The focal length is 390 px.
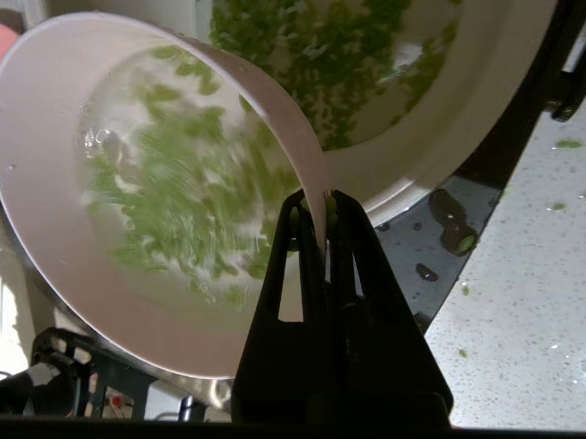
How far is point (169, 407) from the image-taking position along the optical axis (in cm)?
49.3

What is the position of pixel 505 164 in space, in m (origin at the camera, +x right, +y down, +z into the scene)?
(0.085, -0.022, 0.158)

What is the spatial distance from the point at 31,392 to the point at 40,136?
0.466 meters

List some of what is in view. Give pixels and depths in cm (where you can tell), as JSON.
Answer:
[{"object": "bowl", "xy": [50, 183], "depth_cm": 18.0}, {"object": "pot", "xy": [472, 92]}]

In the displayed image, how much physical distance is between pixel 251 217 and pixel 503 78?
0.358 feet

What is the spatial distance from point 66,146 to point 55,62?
4.4 cm

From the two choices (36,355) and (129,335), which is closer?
(129,335)

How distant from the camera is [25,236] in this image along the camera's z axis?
17.5cm

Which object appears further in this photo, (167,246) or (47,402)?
(47,402)

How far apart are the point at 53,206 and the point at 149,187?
45 mm

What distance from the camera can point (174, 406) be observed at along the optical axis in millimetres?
489

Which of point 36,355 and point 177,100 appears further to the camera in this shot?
point 36,355

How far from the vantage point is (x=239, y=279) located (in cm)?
17.9

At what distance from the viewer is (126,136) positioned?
182 millimetres

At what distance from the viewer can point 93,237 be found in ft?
0.635

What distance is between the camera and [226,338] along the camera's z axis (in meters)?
0.179

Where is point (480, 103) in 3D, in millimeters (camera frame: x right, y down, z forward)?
(69, -43, 146)

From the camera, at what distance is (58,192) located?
18.3 cm
